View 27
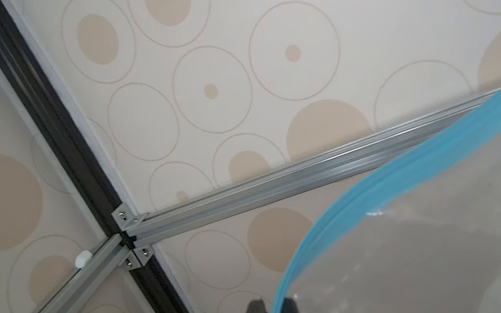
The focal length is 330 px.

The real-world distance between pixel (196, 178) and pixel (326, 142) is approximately 0.183 meters.
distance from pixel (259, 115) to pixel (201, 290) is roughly 0.300 meters
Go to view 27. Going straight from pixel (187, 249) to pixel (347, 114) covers 0.308 meters.
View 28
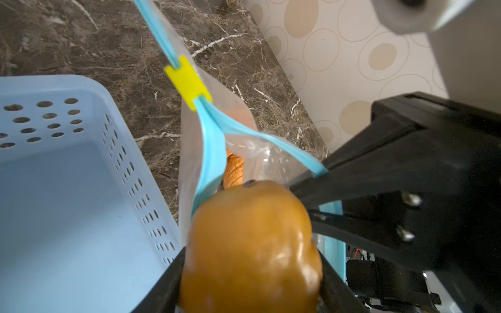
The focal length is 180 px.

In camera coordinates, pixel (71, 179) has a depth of 0.172 meters.
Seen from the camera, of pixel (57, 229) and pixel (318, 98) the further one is pixel (318, 98).
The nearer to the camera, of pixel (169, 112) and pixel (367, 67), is pixel (169, 112).
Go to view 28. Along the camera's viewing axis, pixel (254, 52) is 0.468 meters out.
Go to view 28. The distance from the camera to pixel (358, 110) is 0.528 meters.
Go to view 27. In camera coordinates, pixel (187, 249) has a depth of 0.519 meters.
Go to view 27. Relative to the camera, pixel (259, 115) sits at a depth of 0.399 meters.
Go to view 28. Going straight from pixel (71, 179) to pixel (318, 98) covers 0.608 meters.
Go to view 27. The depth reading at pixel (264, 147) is 0.415 meters.
